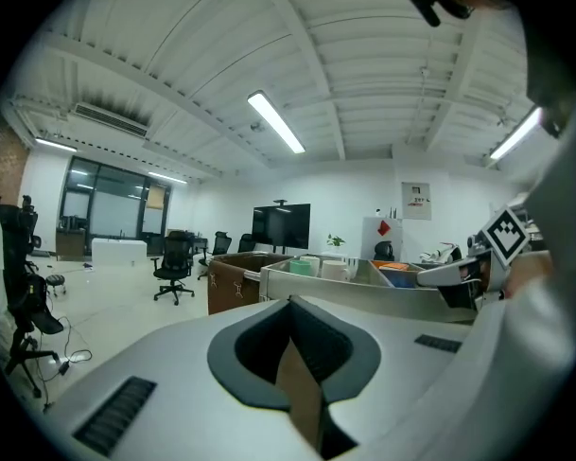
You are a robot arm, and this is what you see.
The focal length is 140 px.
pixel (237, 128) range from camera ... 209.0 centimetres
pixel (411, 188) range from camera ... 176.7 centimetres
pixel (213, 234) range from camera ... 401.5 centimetres
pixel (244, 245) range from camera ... 322.3 centimetres
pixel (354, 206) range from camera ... 237.2 centimetres
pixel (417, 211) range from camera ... 171.9 centimetres
